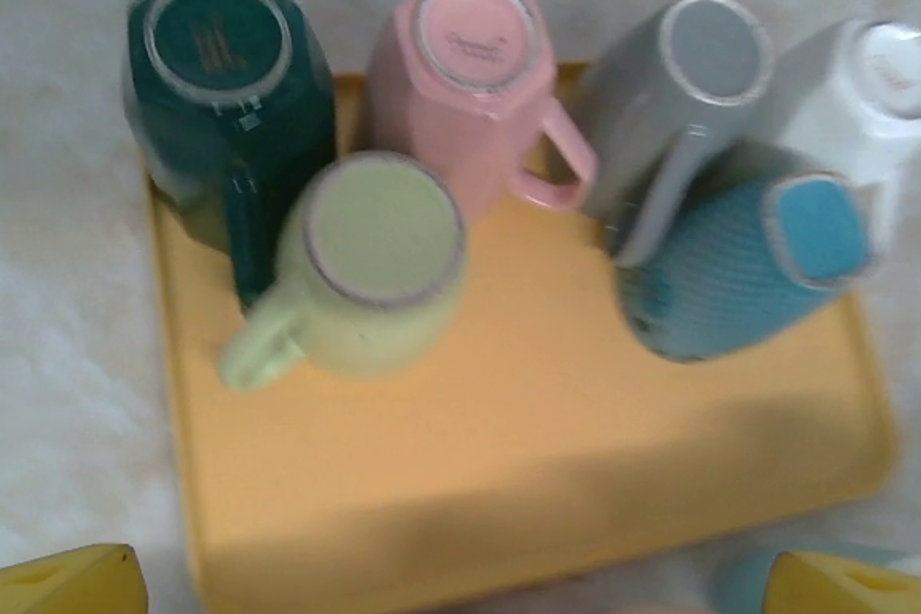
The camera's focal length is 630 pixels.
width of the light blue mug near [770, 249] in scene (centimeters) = 6.7
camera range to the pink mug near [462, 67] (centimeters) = 22.6
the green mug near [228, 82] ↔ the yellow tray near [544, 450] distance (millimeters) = 219
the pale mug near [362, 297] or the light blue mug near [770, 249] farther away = light blue mug
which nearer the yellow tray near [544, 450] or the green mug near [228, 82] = green mug
